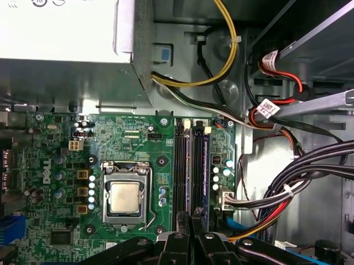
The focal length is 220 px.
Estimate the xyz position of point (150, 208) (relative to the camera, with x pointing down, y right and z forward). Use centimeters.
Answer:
(7.9, -2.7, 23.5)

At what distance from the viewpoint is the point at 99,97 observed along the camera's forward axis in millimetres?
186

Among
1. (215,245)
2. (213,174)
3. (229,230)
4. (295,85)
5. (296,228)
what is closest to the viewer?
(215,245)

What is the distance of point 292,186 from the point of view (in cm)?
18.8

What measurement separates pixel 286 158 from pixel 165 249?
21.9cm

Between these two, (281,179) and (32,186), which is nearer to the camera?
(281,179)

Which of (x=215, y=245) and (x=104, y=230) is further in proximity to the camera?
(x=104, y=230)

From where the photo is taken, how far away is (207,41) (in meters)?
0.25

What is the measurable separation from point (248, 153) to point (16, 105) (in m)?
0.26

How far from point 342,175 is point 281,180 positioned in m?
0.05

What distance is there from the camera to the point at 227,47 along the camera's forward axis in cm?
25.5

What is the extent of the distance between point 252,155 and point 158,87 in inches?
5.30

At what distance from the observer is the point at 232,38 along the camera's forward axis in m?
0.18

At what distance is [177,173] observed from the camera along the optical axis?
0.767 feet

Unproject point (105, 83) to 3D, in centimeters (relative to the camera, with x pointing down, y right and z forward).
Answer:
(-3.2, -4.3, 13.5)

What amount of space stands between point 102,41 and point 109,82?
0.125 ft

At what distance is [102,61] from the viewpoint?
3.77 inches

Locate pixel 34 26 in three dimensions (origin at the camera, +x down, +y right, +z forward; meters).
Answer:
(-0.048, -0.061, 0.094)

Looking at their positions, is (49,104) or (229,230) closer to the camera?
(229,230)

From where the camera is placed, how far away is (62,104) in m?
0.23

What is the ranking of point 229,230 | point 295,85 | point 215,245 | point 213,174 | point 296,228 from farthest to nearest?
point 296,228 → point 213,174 → point 229,230 → point 295,85 → point 215,245

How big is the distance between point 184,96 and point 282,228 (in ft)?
0.64

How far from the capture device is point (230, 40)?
255 millimetres
